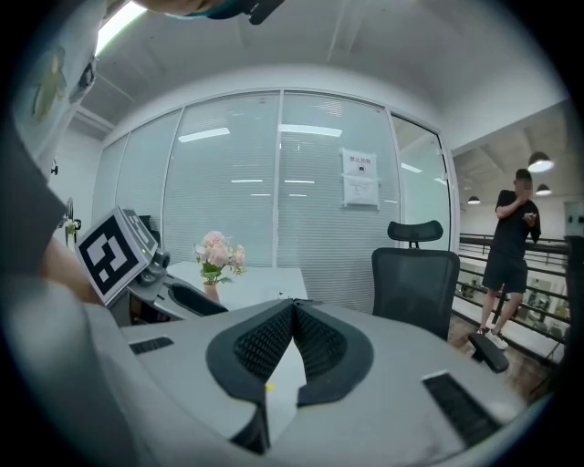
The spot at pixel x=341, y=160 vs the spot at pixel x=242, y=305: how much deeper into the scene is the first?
53.7 centimetres
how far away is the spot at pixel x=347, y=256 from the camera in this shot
107.4 centimetres
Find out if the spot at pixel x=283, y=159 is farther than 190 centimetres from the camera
No
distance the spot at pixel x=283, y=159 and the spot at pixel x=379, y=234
102.5 centimetres
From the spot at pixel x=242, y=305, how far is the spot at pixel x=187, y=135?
159.4 centimetres
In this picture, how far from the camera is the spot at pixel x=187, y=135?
101.0 centimetres
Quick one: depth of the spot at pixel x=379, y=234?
107.3 centimetres
